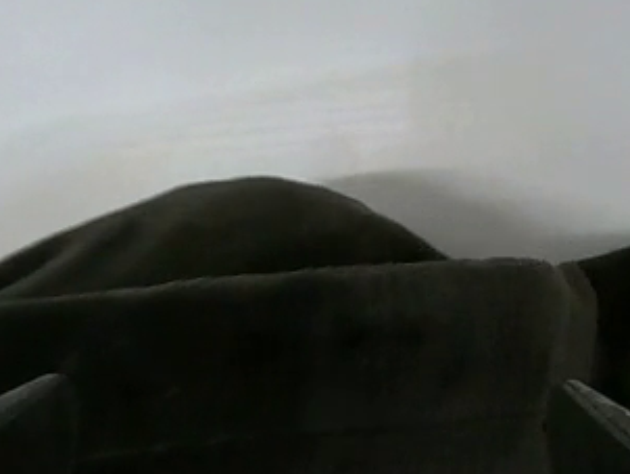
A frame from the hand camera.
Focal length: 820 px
Q: Need depth of the pillowcase located at (x=343, y=362) from the camera.
A: It's roughly 20.2cm from the lens.
Q: Camera-wise, the spot at pixel (x=372, y=103) or the spot at pixel (x=190, y=293), which is closer?
A: Should be the spot at pixel (x=190, y=293).
Q: Tell me if the spot at pixel (x=57, y=166) is nearer to the camera than 70cm.
A: Yes.
Q: Relative to the camera, is the spot at pixel (x=572, y=408) nearer than the spot at pixel (x=572, y=264)?
A: Yes.
Q: Which of the two, the spot at pixel (x=416, y=427) or the spot at pixel (x=541, y=99), is further from the camera?
A: The spot at pixel (x=541, y=99) sits farther back.
Q: How much is the distance from the spot at pixel (x=572, y=264) to the pillowcase located at (x=343, y=362)?
A: It's about 9.0cm.
